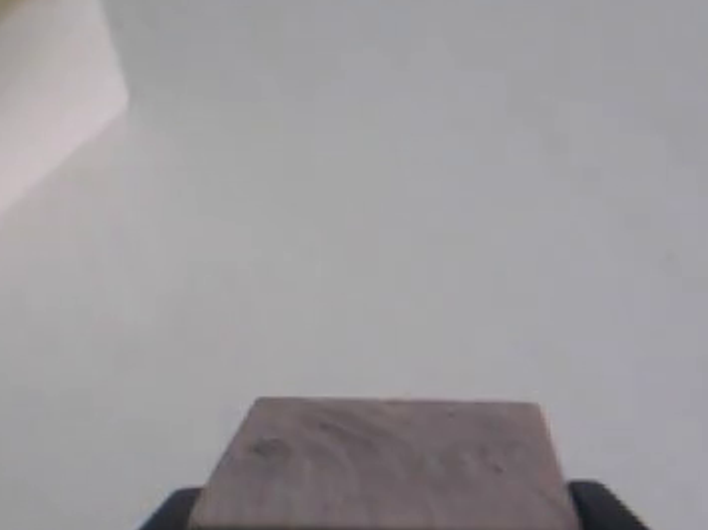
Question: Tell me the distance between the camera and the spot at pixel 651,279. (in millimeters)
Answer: Around 288 millimetres.

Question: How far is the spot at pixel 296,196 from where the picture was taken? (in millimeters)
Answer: Around 286 millimetres.

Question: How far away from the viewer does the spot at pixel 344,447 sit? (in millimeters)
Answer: Around 113 millimetres.

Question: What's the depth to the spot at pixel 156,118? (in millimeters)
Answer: Around 288 millimetres.

